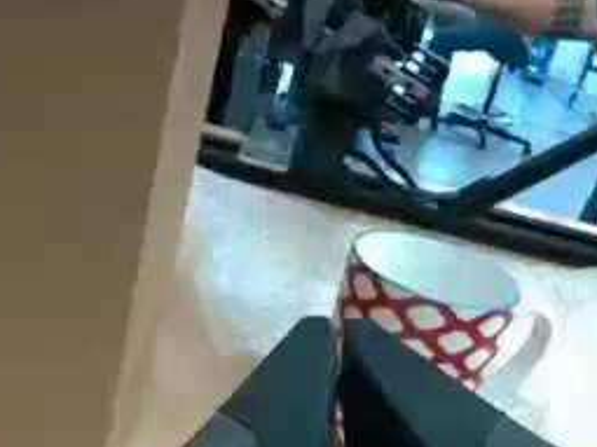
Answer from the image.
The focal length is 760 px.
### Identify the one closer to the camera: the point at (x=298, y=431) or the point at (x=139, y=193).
point at (x=298, y=431)

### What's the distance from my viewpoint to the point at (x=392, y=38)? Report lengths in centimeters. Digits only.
57.5

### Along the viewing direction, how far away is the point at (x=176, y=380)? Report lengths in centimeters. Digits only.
39.3

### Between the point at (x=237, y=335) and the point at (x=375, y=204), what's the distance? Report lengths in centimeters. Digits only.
34.1

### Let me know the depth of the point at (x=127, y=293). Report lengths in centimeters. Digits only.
24.1

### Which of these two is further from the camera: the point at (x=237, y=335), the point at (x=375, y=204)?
point at (x=375, y=204)

